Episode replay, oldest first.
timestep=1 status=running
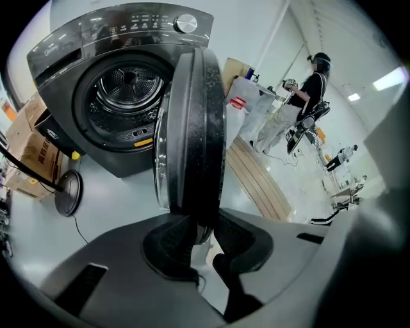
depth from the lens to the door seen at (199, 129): 80 millimeters
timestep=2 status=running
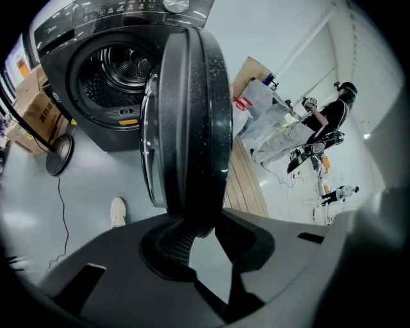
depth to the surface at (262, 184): 1337 millimeters
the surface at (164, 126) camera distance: 64 millimeters
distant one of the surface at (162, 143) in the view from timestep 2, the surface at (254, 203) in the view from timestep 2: the surface at (254, 203) in the view from timestep 2
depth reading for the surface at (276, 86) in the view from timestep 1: 1949 millimeters
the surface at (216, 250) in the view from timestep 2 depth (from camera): 531 millimeters
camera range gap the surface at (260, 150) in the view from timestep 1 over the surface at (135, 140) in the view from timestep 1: 1050 millimeters
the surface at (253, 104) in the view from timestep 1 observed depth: 1052 millimeters
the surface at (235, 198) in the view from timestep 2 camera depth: 874 millimeters
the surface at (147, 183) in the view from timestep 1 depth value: 641 millimeters
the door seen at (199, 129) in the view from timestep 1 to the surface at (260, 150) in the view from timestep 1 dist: 1692 millimeters
